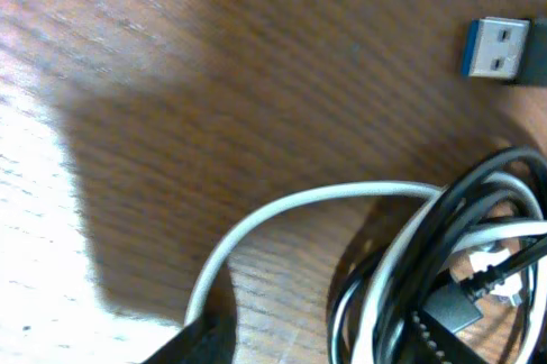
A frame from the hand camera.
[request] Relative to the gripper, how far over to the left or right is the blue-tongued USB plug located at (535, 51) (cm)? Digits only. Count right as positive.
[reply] 5.3
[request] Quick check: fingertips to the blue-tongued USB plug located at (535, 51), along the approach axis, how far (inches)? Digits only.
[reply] 0.8
